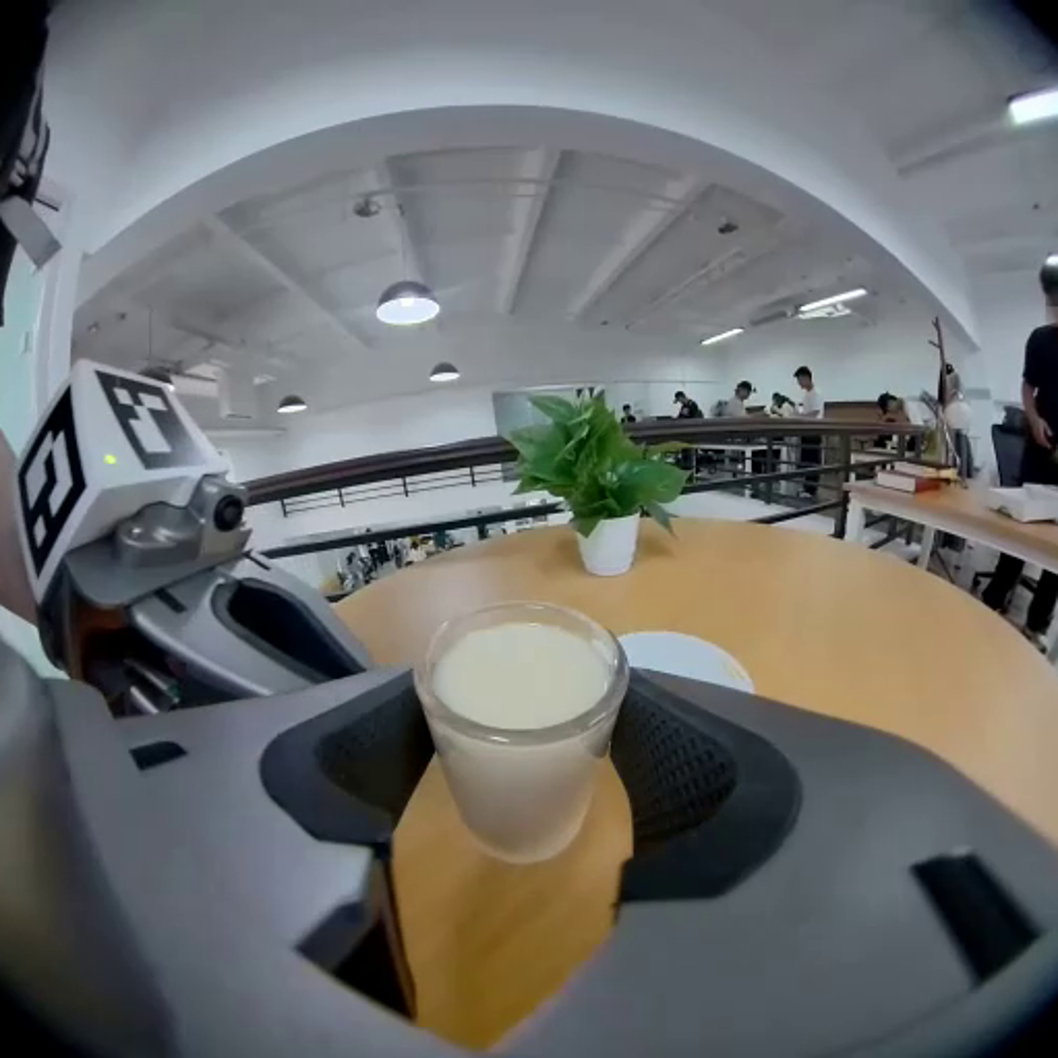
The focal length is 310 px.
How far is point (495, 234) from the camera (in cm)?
276.4
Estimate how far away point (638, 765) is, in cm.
7.0
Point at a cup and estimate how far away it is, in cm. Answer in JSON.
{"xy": [522, 686], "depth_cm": 7.4}
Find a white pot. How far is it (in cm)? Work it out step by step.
Location: (609, 549)
Opposite edges: (580, 553), (637, 542)
Span in pixels = √((637 − 580)² + (553 − 542)²) = 58 px
Physical span ≈ 8.9 cm
Distance = focal length × physical span / span in pixels = 310 × 8.9 / 58 = 47.6 cm
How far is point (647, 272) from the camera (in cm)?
361.0
